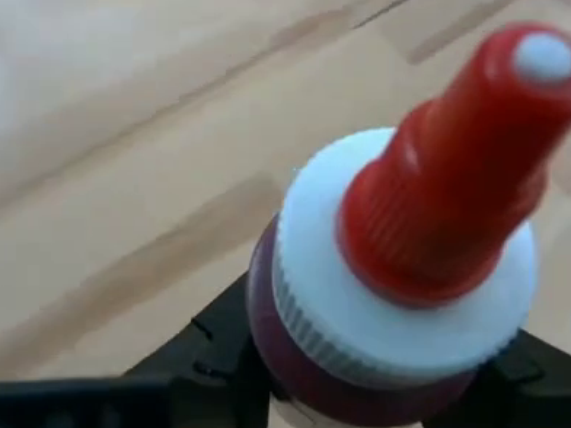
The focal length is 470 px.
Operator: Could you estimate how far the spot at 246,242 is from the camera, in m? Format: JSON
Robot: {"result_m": 0.23}
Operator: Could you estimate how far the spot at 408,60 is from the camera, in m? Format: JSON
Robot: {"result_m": 0.29}
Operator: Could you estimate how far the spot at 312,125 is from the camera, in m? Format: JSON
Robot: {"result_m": 0.26}
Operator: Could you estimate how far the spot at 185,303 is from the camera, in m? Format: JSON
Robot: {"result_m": 0.21}
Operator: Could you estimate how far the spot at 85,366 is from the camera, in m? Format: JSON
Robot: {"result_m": 0.19}
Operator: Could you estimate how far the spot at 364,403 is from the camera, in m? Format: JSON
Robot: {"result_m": 0.06}
